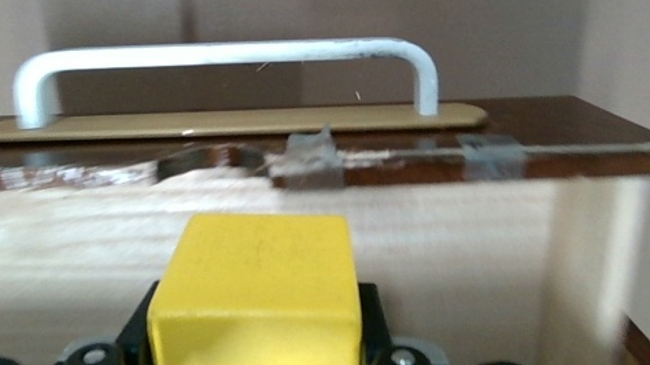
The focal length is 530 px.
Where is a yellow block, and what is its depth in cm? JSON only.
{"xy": [254, 316], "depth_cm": 12.1}
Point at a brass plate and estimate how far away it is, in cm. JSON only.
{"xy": [455, 115], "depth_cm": 20.9}
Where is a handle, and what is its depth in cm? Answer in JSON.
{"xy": [32, 88], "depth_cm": 20.8}
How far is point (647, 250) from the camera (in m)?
0.404
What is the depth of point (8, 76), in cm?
36.3
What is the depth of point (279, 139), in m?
0.198
